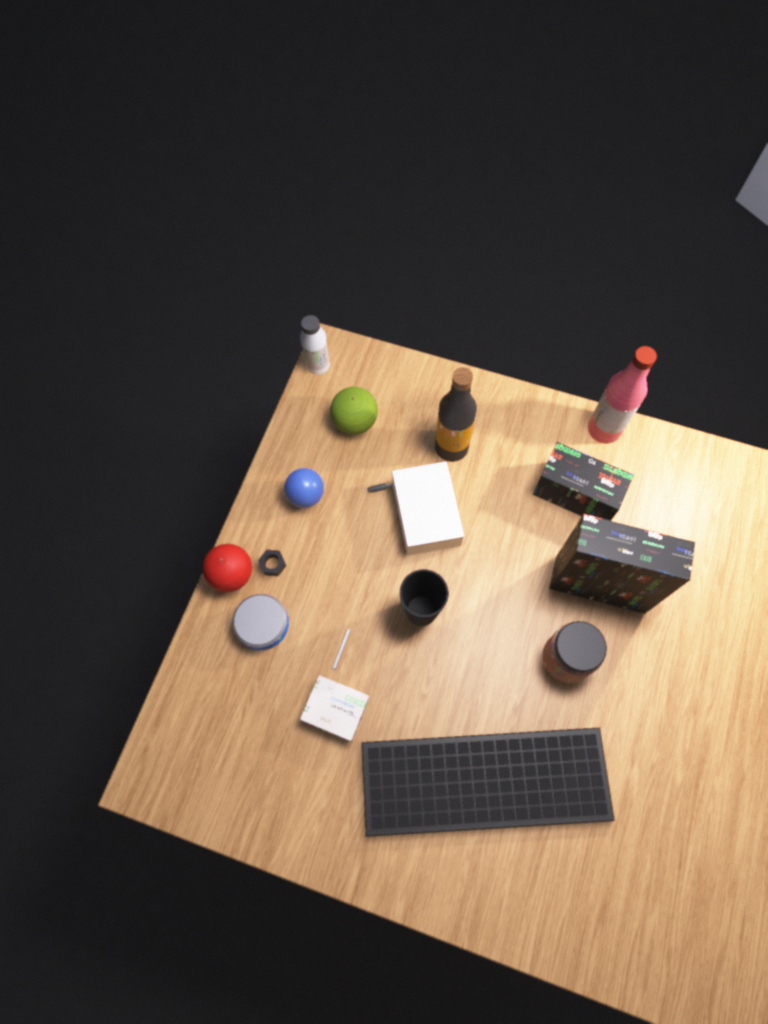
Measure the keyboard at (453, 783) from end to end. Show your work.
True span ≈ 35.5 cm
Endpoints: (364, 789), (607, 774)
Span in the image = sqrt((607 - 364)^2 + (789 - 774)^2) = 243 px
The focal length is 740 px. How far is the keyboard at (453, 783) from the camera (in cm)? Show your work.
Distance = focal length * true span / span in the image = 740 * 35.5 / 243 = 108.1 cm
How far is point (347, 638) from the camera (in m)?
1.17
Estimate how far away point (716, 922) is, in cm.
102.4
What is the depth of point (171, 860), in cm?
180.4
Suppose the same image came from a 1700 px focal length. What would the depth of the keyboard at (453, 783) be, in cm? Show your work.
Distance = focal length * true span / span in the image = 1700 * 35.5 / 243 = 248.4 cm
